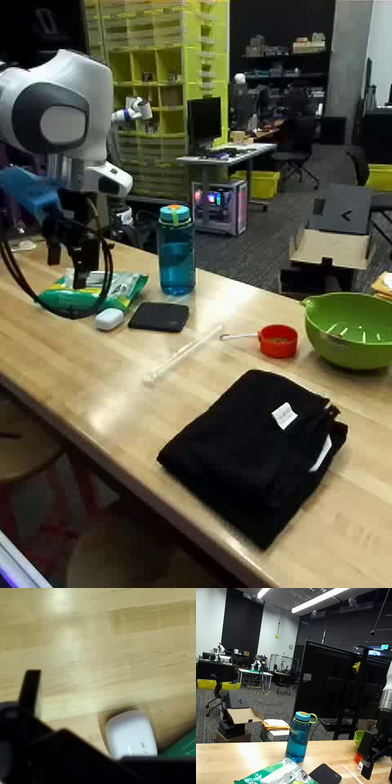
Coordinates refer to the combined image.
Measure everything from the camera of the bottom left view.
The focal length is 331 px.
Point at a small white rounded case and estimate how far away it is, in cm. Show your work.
Position in the image: (130, 734)
Edge pixels: (108, 740), (152, 730)
Apparent size = sqrt((152 - 108)^2 + (740 - 730)^2) = 45 px
True size: about 4.7 cm
Distance from the camera = focal length * true size / apparent size = 331 * 4.7 / 45 = 34.6 cm
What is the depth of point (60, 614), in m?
0.326
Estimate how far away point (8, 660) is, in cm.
32.4
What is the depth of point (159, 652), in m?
0.354
